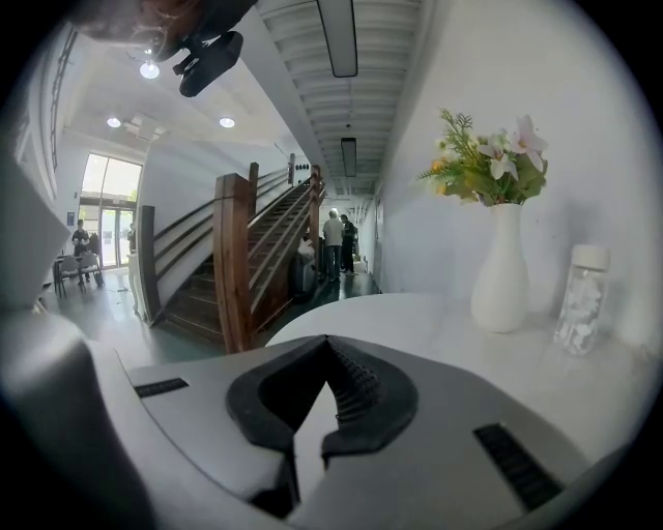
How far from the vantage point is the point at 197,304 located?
4.422ft

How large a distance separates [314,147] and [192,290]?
266.2cm

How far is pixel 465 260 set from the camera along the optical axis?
59.2cm

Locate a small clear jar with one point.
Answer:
(580, 301)

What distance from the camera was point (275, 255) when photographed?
1462mm

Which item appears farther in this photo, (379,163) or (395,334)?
(379,163)

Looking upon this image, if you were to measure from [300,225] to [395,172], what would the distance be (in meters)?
1.548

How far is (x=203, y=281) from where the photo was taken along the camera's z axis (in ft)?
5.191

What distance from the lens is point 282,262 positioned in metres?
1.807

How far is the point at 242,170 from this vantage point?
8.541 feet

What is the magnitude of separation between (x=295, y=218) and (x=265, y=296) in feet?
3.448

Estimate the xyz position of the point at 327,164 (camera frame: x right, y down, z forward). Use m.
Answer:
(-0.058, -2.002, 2.955)

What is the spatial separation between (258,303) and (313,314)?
4.032 feet

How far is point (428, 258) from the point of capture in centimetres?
99.3

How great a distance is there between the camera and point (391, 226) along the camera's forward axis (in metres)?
2.163

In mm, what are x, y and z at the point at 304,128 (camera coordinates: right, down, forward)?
(-347, -1721, 1681)

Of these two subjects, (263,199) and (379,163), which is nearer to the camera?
(379,163)

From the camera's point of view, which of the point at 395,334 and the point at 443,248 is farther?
the point at 443,248
